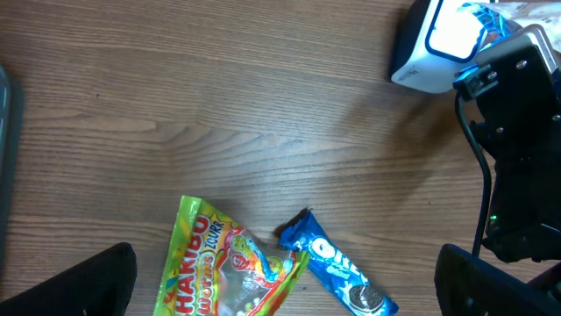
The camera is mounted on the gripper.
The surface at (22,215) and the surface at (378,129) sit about 17.8 in from each other.
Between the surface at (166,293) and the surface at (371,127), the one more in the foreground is the surface at (166,293).
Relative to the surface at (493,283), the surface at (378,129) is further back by 13.2 in.
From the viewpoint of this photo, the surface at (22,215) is 12.5 in away.
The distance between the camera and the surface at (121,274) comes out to 3.4 in.
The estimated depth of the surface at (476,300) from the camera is 2.8 in.
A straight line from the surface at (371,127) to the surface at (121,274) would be 14.6 in long.
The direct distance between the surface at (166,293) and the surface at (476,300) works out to 13.6 in.
